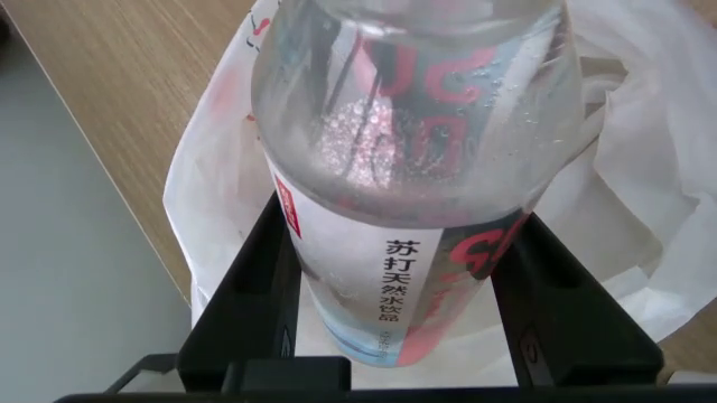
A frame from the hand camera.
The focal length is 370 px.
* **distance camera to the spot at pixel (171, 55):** 0.312 m
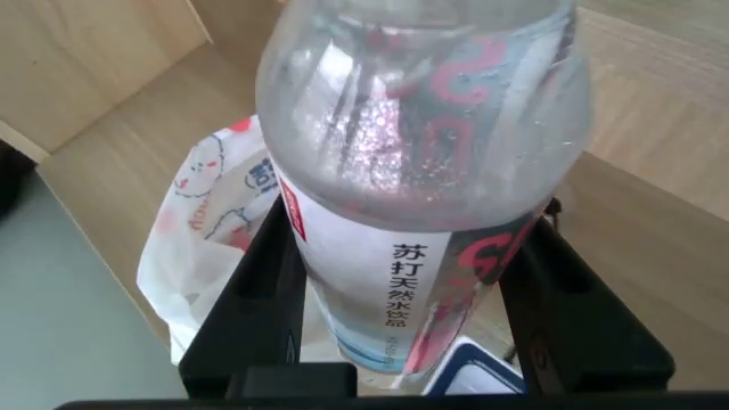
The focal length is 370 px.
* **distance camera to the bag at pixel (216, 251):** 0.399 m
